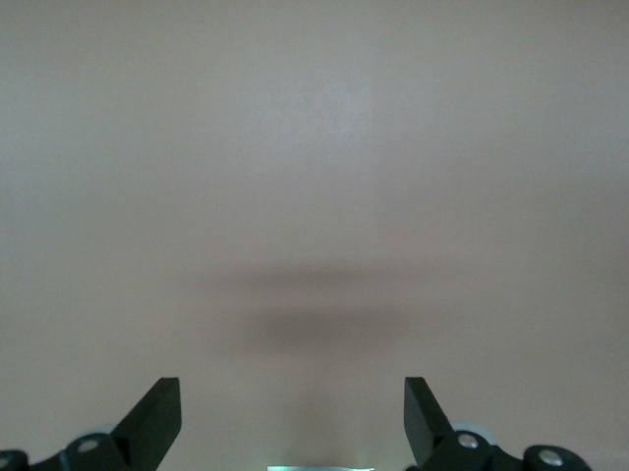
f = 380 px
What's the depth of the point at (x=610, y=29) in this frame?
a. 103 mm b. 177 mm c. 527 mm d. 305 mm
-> c.
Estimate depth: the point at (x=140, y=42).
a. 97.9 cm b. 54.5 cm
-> b.
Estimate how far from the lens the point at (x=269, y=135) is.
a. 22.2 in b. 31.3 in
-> a.
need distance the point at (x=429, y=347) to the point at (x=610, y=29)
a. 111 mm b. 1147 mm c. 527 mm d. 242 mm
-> c.
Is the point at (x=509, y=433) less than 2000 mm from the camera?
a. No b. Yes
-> b.
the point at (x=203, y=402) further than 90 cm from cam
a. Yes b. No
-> b.
